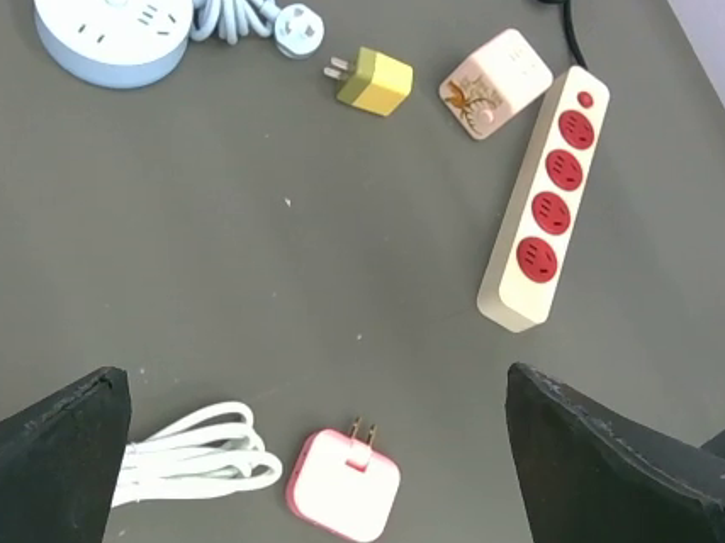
> For point (690, 479) and point (67, 511), which is farther from the camera? Answer in a sentence.
Ranking point (690, 479) and point (67, 511) by depth, the farther comes out as point (67, 511).
> For point (61, 285) and point (199, 68), which is farther from the camera? Answer in a sentence.
Ranking point (61, 285) and point (199, 68) by depth, the farther comes out as point (199, 68).
> For point (676, 304) and point (406, 292), which is farther from the camera? Answer in a sentence.
Ranking point (676, 304) and point (406, 292) by depth, the farther comes out as point (676, 304).
